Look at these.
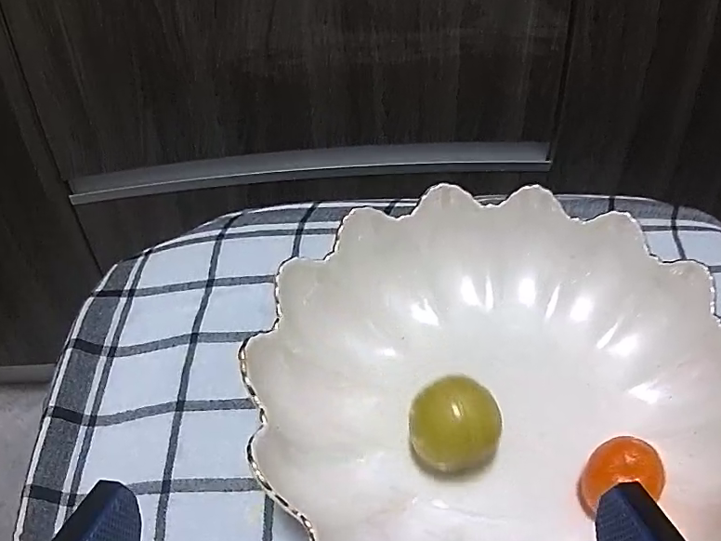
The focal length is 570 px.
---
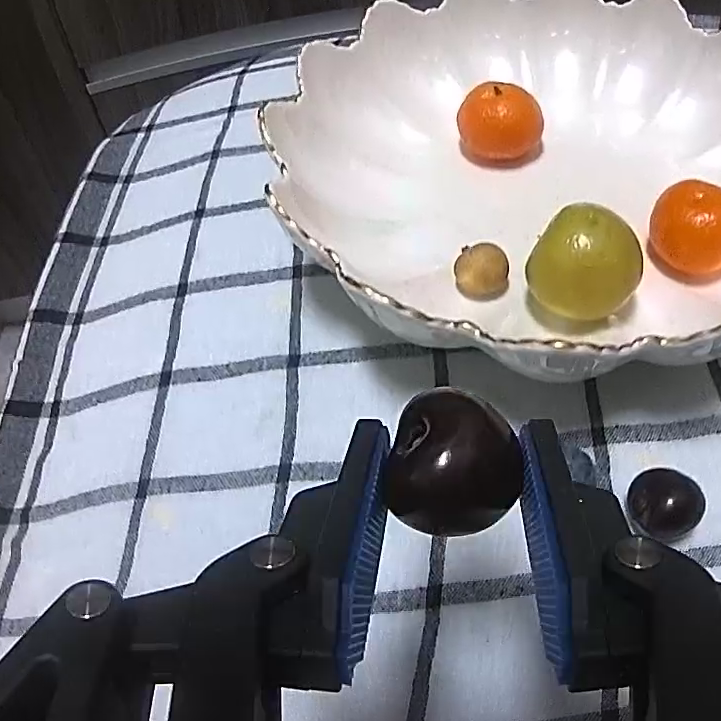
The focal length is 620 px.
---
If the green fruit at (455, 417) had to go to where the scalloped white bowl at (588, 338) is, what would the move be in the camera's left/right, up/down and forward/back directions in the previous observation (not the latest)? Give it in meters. 0.103 to the right, 0.037 up and 0.081 forward
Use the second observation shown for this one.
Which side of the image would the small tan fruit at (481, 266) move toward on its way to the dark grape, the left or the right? right
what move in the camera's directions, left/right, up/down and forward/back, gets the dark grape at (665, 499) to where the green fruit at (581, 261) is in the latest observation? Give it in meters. 0.023 to the left, 0.081 up and 0.042 forward
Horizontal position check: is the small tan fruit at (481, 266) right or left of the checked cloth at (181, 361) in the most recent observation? right
